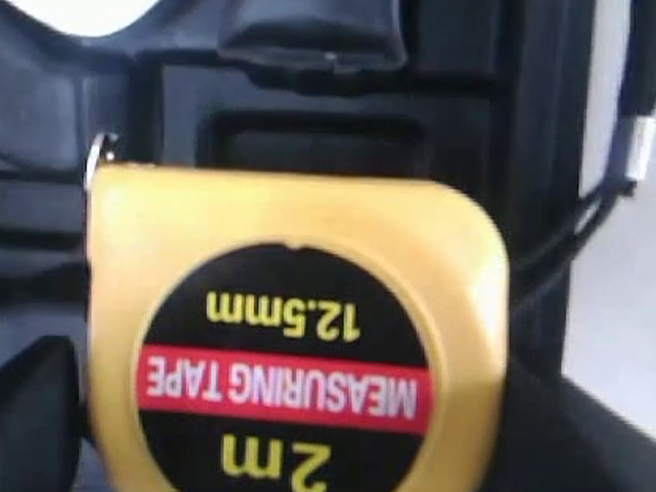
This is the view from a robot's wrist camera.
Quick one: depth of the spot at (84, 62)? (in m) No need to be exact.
About 0.14m from the camera.

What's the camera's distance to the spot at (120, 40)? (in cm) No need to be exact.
The camera is 14cm from the spot at (120, 40).

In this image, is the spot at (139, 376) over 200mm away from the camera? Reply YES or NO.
NO

